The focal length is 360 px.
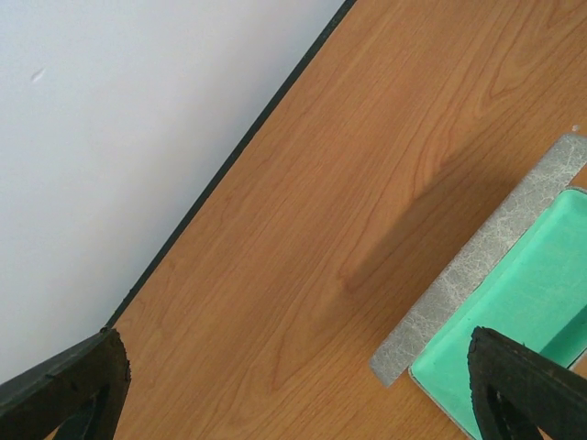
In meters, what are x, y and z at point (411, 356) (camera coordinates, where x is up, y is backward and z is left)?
(-0.069, -0.183, -0.062)

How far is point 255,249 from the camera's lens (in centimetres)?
36.1

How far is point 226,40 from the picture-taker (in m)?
0.36

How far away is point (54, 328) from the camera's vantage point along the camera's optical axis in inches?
16.79

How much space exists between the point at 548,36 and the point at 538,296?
0.657 ft

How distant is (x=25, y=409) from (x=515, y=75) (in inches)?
13.49

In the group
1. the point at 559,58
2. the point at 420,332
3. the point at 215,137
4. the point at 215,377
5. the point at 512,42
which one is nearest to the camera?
the point at 420,332

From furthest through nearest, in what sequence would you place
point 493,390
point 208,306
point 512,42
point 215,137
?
point 215,137, point 208,306, point 512,42, point 493,390

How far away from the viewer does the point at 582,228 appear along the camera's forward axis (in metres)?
0.23

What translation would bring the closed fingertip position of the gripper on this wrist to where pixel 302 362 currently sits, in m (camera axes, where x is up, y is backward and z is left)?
(-0.083, -0.204, -0.008)

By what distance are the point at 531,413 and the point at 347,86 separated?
1.119 ft

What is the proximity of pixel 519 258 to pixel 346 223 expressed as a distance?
133 millimetres

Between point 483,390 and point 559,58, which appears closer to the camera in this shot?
point 483,390

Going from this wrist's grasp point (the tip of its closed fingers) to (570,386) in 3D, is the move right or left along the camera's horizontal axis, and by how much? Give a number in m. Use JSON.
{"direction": "right", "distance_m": 0.047}

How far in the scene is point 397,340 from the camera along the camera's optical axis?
0.19 meters

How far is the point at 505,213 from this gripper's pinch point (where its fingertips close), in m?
0.14

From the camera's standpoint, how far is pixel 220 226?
396mm

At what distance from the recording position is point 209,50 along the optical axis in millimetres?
358

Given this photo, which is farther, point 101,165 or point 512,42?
point 101,165

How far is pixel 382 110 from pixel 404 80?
3.4 centimetres

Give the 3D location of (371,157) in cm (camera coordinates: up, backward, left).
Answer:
(5.8, -32.4, -7.3)

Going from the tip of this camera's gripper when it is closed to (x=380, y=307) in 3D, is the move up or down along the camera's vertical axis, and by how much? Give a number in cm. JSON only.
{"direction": "down", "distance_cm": 3.3}

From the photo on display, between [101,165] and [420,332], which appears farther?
[101,165]

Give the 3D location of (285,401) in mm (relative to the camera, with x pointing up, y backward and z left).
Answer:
(-150, -296, 4)

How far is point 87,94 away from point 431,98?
0.988 feet

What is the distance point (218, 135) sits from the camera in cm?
41.9

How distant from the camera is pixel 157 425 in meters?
0.36
